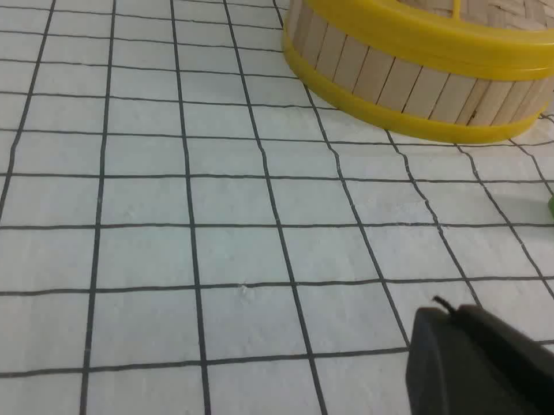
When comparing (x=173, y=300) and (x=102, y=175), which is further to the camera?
(x=102, y=175)

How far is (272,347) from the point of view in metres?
0.234

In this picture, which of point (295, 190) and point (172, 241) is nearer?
point (172, 241)

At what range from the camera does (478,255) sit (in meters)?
0.305

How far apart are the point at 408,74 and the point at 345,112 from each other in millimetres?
53

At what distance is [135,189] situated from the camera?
0.947 feet

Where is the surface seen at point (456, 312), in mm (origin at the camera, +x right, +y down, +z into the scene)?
(37, 22, 112)

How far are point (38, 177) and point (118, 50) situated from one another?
0.150m

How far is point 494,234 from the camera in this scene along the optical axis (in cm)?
32.0

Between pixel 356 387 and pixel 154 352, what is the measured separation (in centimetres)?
8.9

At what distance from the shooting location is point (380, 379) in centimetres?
23.4

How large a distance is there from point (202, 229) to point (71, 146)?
0.098 m

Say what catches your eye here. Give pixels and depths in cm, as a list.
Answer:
- basket (416, 86): 35.7 cm

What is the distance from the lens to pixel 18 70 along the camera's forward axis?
349 millimetres

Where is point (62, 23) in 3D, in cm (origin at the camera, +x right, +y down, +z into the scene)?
(-16.8, -14.4, 40.2)

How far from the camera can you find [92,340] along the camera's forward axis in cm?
21.9

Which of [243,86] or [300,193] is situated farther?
[243,86]

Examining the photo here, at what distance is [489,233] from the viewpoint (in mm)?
320
